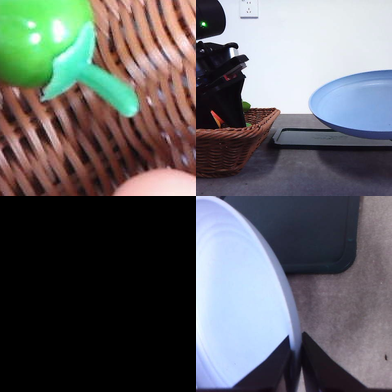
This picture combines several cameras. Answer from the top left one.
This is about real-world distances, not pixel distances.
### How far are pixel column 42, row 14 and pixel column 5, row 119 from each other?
Around 41 mm.

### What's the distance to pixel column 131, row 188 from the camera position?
About 124 mm.

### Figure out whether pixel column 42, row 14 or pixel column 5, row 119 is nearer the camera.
Pixel column 42, row 14 is nearer the lens.

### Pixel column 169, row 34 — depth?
Pixel column 169, row 34 sits about 126 mm away.

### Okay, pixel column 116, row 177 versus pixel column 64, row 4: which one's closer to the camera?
pixel column 64, row 4

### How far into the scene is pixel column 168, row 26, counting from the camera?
Somewhere near 123 mm.

